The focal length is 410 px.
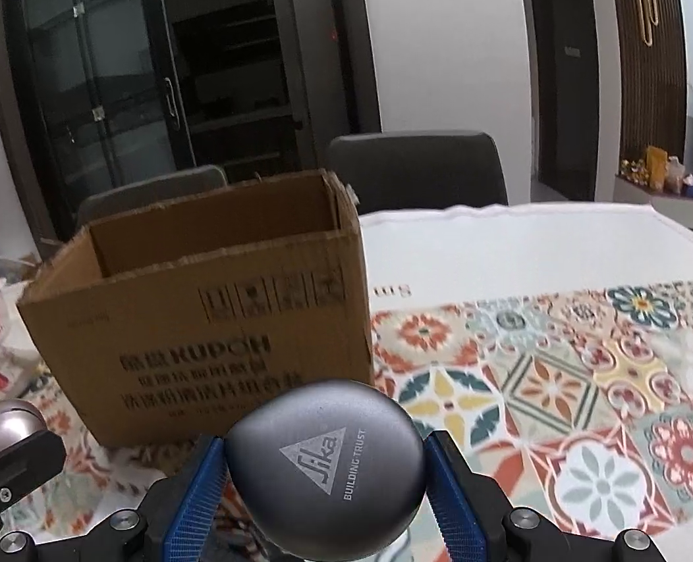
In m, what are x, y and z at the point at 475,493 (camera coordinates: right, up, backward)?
(0.029, -0.045, -0.077)

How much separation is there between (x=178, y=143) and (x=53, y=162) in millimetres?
632

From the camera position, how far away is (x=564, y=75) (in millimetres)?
2719

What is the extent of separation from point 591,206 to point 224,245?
25.87 inches

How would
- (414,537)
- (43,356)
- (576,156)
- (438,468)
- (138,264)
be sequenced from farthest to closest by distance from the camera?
(576,156) > (138,264) > (43,356) > (414,537) > (438,468)

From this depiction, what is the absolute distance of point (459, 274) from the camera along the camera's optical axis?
47.1 centimetres

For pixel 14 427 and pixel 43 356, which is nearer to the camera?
pixel 14 427

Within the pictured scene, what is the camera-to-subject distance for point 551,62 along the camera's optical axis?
2.849m

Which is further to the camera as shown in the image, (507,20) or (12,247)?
(12,247)

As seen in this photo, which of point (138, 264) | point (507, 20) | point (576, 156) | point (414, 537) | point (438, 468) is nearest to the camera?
point (438, 468)

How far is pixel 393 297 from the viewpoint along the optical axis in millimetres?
439

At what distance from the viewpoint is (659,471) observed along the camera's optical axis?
0.201 metres

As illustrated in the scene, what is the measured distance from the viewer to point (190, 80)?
3005mm

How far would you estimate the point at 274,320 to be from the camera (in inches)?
9.12

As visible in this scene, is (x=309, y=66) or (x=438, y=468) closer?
(x=438, y=468)

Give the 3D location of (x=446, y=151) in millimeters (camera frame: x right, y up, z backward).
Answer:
(209, 273, -803)

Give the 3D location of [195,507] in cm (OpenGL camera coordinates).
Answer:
(-3.4, -5.0, -7.5)

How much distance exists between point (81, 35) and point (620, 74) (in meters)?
2.881

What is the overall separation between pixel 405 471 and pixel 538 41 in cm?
399.6

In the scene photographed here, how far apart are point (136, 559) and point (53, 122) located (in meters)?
1.913

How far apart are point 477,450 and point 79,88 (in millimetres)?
1827

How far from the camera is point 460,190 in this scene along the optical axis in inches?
31.68

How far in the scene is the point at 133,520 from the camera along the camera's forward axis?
0.206ft
